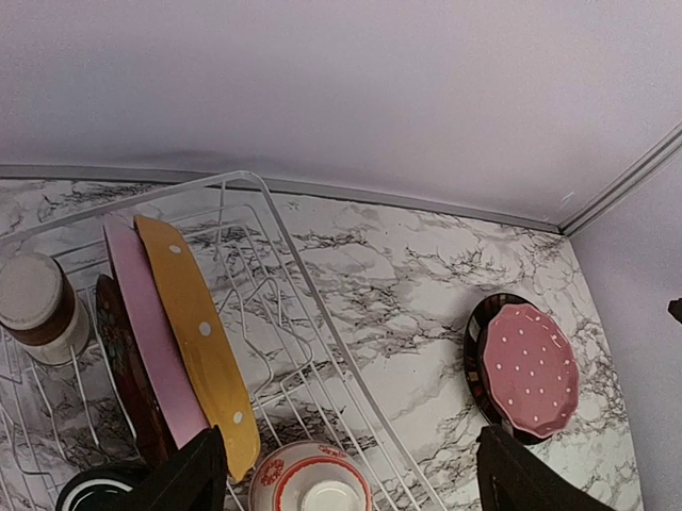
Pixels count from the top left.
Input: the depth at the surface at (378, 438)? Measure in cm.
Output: 35.4
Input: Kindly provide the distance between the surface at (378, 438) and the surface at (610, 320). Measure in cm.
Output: 58.7
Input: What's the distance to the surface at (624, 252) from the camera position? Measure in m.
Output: 0.602
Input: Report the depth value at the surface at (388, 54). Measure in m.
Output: 0.342
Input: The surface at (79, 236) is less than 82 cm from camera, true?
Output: Yes.
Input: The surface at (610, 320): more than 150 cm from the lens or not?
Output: No.
